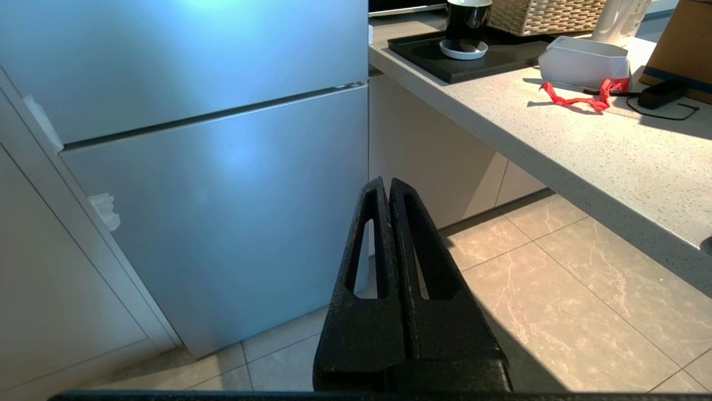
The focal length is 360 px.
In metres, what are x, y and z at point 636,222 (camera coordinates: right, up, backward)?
(0.314, -0.030, -0.414)

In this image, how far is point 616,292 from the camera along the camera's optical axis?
129.1cm

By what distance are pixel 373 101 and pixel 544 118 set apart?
0.454 metres

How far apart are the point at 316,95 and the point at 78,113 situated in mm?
433

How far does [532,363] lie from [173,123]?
3.844ft

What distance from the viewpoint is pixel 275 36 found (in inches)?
26.85

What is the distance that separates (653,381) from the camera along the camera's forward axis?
41.84 inches

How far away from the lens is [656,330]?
118.2cm

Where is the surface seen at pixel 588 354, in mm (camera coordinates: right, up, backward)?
(704, -490, -1123)

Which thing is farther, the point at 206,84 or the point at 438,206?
the point at 438,206

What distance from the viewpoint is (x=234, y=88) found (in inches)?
27.78

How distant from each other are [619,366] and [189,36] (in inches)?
55.60

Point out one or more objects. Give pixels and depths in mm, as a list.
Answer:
- bottom door [222,211]: 851 mm

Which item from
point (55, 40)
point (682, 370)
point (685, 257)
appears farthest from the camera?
point (682, 370)

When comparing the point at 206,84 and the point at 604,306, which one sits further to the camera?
the point at 604,306

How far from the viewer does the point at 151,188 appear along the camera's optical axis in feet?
2.443

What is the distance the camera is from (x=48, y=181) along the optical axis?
73.3 centimetres

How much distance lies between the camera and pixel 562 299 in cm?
127.5
